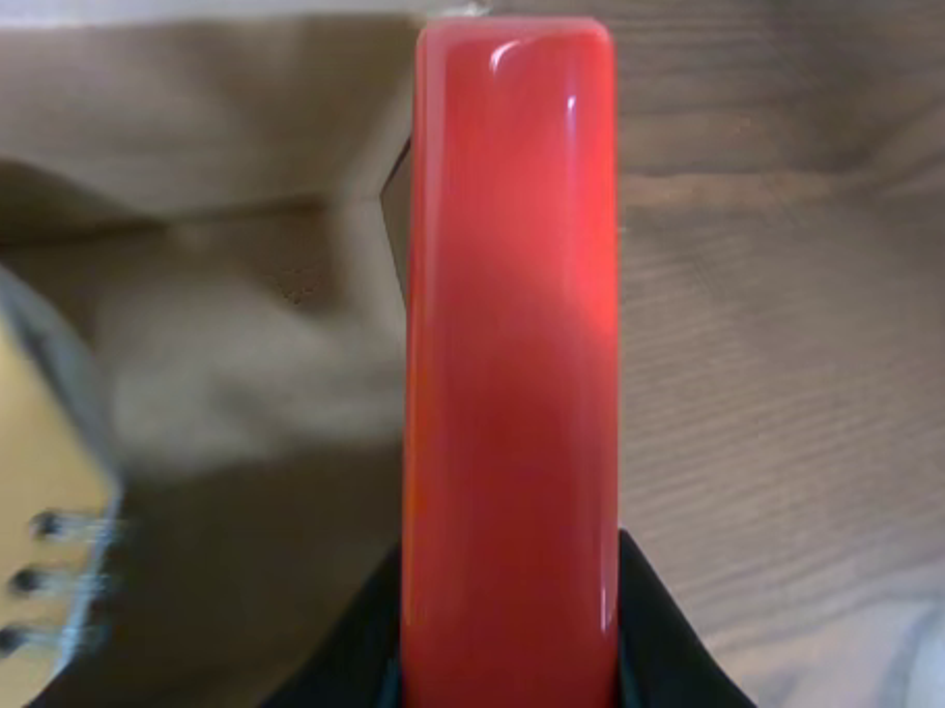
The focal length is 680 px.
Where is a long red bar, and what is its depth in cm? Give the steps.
Pixel: (508, 545)
Edges: (409, 363), (616, 363)
Size in pixels = 616 - 409 = 207 px
Actual size ≈ 2.0 cm
Depth = focal length · actual size / size in pixels = 680 · 2.0 / 207 = 6.6 cm
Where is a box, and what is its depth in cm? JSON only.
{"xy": [146, 110], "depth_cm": 13.4}
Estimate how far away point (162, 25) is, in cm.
11.1
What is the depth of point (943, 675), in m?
0.28
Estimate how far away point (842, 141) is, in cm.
30.8
